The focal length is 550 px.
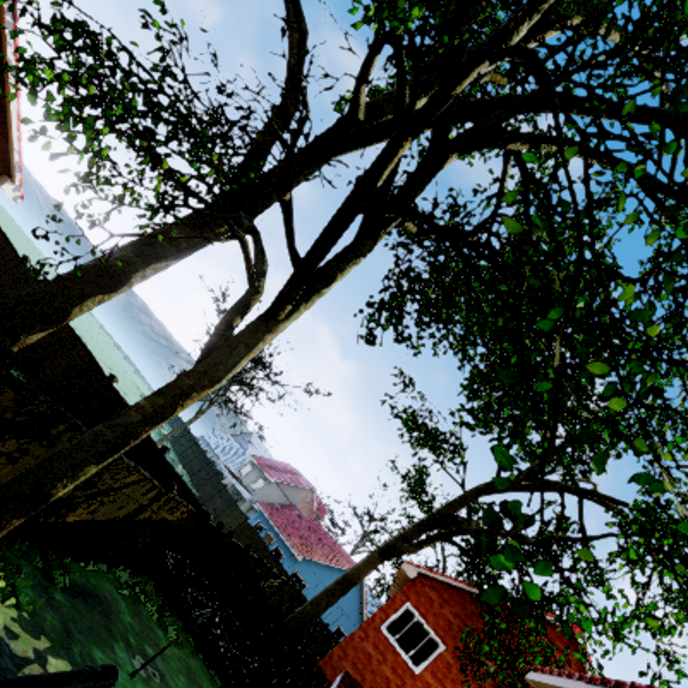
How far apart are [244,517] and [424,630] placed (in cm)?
2287

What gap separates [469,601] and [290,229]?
17.1 metres

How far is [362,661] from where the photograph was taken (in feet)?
60.3

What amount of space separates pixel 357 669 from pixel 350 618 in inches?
1052

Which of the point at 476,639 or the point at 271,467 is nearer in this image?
the point at 476,639

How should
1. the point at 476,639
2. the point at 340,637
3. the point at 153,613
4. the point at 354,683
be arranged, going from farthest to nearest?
1. the point at 340,637
2. the point at 476,639
3. the point at 153,613
4. the point at 354,683

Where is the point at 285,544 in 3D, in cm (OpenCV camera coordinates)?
(-474, 1623, 4235)

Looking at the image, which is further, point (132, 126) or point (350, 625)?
point (350, 625)

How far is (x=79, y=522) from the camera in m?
10.3

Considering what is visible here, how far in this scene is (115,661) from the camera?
947cm

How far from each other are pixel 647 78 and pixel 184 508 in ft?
40.4

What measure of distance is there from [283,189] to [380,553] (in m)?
14.4

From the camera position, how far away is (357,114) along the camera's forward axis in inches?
511

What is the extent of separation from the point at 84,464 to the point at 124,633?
665cm

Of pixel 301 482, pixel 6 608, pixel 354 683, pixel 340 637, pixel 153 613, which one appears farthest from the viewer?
pixel 301 482

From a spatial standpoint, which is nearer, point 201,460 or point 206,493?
point 206,493

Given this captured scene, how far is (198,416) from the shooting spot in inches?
1756

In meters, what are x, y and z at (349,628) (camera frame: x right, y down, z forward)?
(0.37, 23.57, 42.68)

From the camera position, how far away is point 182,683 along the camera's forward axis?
38.0ft

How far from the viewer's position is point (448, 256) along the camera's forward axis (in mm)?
9513

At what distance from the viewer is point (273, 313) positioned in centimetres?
723

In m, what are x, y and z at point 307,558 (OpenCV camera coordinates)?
(-2.78, 16.36, 39.88)

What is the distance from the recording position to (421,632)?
1896 cm
